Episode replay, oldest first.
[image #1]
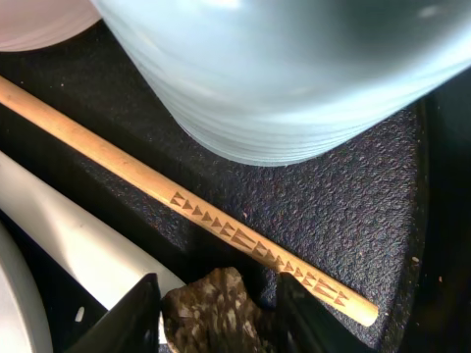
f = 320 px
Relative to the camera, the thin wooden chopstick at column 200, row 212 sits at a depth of 4 inches.
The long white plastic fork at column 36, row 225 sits 4 inches from the camera.
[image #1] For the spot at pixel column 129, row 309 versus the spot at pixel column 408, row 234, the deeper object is the spot at pixel column 408, row 234.
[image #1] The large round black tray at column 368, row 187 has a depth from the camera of 4 inches.
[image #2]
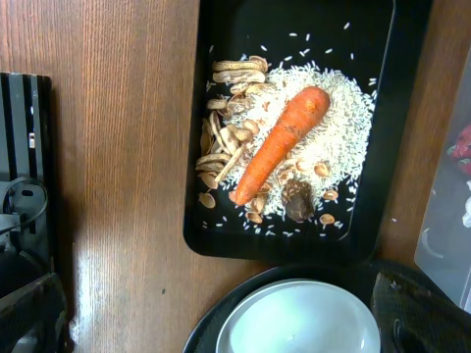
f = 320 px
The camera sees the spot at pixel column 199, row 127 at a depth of 12 inches.
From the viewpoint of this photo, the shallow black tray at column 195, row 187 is 13 inches away.
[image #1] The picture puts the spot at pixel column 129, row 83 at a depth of 4 inches.
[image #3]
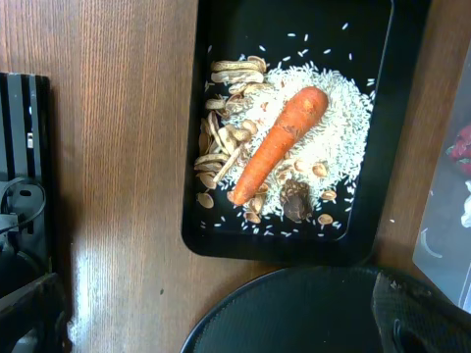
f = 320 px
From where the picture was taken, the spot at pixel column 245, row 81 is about 12 inches away.
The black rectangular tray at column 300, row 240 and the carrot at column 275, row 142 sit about 5 inches from each other.
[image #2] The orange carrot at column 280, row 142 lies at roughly 12 inches from the camera.
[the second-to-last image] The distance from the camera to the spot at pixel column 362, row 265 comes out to 14 inches.
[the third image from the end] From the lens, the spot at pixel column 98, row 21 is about 4 inches away.
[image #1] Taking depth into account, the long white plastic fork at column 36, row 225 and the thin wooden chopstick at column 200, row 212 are 2 inches apart.
